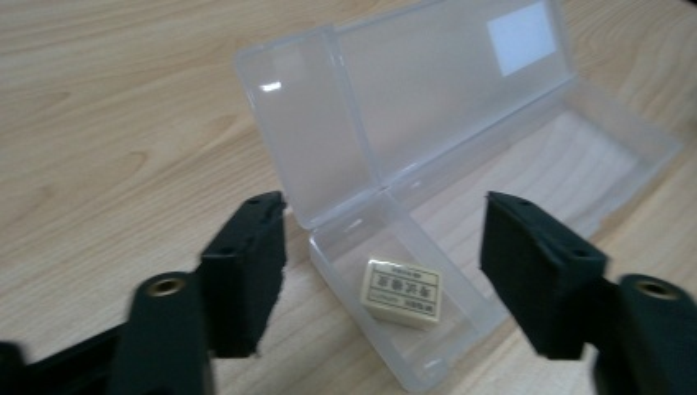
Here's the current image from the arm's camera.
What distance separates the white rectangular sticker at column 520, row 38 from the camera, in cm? About 20.9 cm
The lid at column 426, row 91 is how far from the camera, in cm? About 17.5 cm
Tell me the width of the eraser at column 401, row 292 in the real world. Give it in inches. About 1.3 in
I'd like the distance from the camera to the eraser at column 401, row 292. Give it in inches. About 5.8 in
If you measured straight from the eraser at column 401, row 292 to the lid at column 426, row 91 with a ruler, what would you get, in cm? About 9.7 cm
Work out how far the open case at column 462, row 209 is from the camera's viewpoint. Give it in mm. About 187 mm
